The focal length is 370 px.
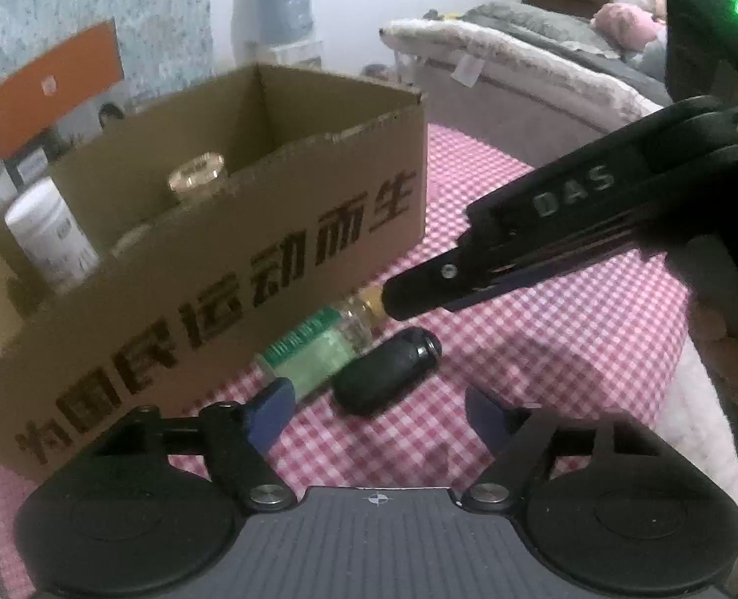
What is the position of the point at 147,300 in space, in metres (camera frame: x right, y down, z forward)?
(-0.093, 0.001, 0.137)

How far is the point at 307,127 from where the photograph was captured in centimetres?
29.0

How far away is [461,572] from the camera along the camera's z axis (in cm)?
4.3

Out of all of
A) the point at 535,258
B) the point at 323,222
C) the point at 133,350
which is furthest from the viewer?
the point at 323,222

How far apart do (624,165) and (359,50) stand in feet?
7.109

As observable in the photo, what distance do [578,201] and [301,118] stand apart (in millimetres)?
274

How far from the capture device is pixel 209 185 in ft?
0.902

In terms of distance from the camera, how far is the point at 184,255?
0.457ft

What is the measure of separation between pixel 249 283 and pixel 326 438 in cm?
8.6

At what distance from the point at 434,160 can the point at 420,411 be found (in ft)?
0.825

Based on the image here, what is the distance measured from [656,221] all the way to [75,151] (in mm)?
368

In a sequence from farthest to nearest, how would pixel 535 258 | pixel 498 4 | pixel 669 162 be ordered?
pixel 498 4, pixel 535 258, pixel 669 162

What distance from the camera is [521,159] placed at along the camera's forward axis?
609mm

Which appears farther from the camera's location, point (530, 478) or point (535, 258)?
point (535, 258)

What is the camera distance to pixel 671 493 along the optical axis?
0.046 m

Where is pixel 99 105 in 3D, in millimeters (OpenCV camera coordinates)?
(-761, -542, 734)

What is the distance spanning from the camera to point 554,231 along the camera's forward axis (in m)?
0.082

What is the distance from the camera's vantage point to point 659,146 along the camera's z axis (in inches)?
2.31

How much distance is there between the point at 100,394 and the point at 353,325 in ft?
0.445

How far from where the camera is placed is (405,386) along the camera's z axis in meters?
0.188

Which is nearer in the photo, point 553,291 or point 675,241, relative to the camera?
point 675,241

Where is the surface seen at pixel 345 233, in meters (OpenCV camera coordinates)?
(-0.013, -0.036, 0.202)

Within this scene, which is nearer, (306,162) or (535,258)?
(535,258)
